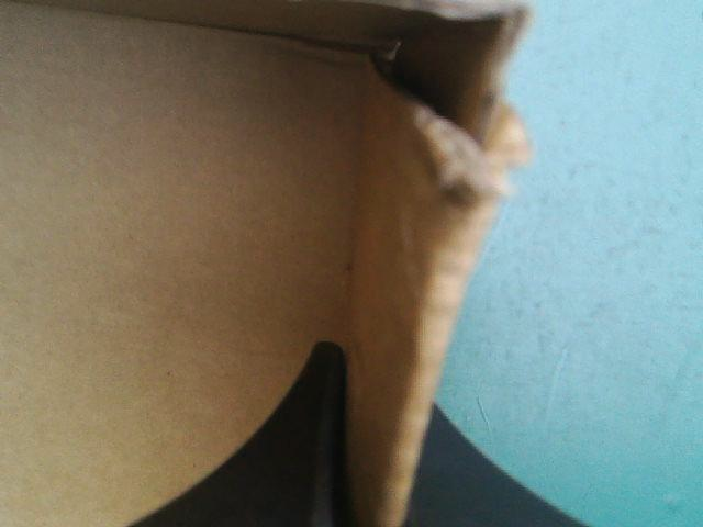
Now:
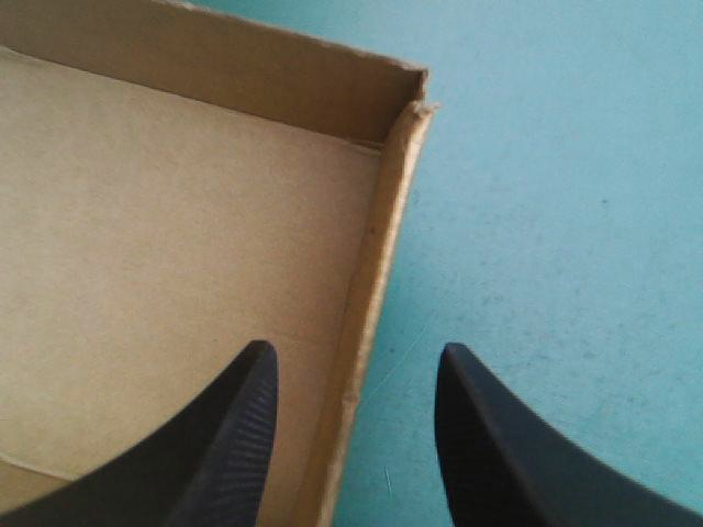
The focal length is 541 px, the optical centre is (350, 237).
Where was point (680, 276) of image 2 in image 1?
out of view
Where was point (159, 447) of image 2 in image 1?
on the gripper
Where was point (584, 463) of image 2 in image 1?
on the gripper
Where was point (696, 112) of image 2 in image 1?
out of view
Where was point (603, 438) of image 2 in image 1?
out of view
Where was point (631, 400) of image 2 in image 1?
out of view
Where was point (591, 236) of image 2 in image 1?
out of view
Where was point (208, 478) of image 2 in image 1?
on the gripper
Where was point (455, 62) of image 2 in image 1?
out of view
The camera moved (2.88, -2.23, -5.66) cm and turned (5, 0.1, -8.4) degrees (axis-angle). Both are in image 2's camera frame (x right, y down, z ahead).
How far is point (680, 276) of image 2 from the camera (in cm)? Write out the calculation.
Same point in image 1: out of view, so can't triangulate
Estimated depth ~ 25.2 cm
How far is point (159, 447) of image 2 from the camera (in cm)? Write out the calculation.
Same point in image 1: it moves with the camera, so can't triangulate
Estimated depth ~ 7.7 cm
